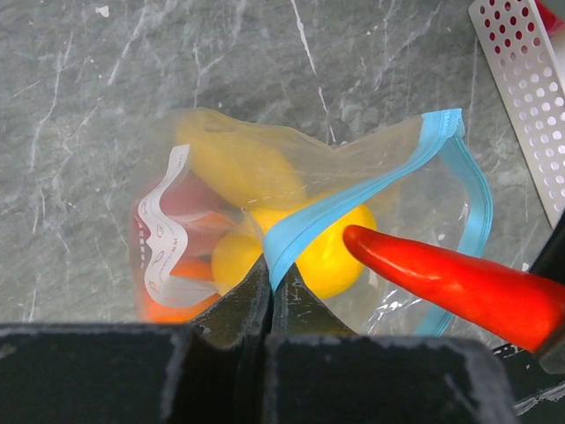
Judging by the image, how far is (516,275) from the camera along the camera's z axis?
0.582 ft

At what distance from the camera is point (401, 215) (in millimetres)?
391

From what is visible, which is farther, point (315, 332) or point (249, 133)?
point (249, 133)

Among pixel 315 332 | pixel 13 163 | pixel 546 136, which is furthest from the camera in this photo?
pixel 546 136

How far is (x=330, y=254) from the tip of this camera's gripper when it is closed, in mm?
88

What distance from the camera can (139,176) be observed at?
0.356 m

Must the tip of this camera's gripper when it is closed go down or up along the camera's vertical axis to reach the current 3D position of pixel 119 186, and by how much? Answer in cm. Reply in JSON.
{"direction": "up", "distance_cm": 4.1}

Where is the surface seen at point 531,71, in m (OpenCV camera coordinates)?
(0.241, -0.136, 0.358)

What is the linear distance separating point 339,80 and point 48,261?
1.059 ft

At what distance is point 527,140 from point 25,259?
0.508 meters

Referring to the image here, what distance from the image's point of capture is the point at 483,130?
40.8 centimetres

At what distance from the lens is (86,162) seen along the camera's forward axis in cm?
35.0

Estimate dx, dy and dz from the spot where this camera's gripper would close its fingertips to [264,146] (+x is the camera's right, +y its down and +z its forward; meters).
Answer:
(-0.016, -0.081, 0.217)

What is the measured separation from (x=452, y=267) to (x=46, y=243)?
0.335m

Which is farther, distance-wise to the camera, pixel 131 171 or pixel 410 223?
pixel 410 223

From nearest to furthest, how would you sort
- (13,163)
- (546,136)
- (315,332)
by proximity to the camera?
(315,332)
(13,163)
(546,136)

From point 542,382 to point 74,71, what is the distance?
1.880ft

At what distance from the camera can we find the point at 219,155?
1.166ft

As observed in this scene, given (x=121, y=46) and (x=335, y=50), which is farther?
(x=335, y=50)

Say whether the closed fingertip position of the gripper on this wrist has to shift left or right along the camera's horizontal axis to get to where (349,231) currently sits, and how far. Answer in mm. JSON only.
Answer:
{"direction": "right", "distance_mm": 33}

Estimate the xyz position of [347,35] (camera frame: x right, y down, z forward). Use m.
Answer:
(0.067, -0.182, 0.391)

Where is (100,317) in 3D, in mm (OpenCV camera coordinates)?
(-164, 95, 346)

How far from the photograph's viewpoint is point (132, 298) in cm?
35.0

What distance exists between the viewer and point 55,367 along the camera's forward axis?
3.3 centimetres

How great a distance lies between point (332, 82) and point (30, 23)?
28.3cm

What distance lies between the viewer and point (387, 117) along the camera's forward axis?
1.290 ft

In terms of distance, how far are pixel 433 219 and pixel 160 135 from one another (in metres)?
0.287
